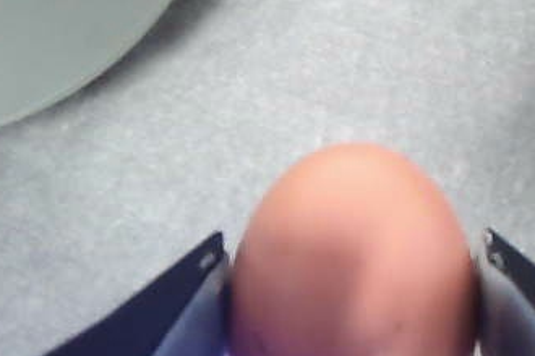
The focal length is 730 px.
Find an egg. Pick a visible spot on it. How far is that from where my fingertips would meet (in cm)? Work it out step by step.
Where the fingertips would meet: at (352, 251), depth ≈ 13.4 cm
Egg: at (352, 308), depth ≈ 10.6 cm
Ahead = object depth - fingertip depth = 10.6 - 13.4 = -2.8 cm
Right of the fingertips ≈ 0.0 cm
Down from the fingertips ≈ 0.3 cm
Total distance = sqrt(ahead^2 + right^2 + down^2) = sqrt((-2.8)^2 + 0.0^2 + 0.3^2) = 2.8 cm
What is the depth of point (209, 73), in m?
0.301
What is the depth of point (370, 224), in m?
0.113
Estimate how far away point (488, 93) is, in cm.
28.8
